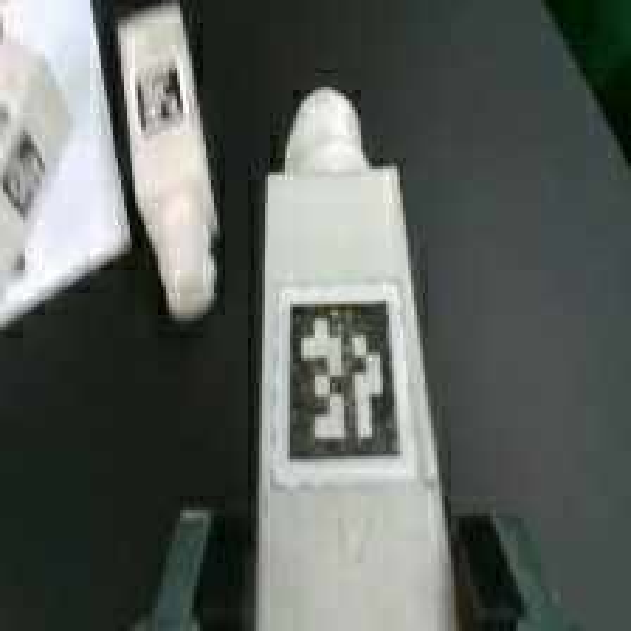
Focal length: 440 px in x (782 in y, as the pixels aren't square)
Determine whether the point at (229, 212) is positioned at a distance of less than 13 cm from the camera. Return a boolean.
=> false
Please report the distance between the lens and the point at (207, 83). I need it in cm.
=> It's roughly 25 cm from the lens.
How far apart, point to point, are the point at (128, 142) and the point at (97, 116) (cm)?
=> About 2 cm apart.
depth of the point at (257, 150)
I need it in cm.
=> About 24 cm from the camera.
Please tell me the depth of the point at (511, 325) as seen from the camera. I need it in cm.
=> The depth is 22 cm.
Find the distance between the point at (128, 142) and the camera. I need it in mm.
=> Maybe 240 mm.
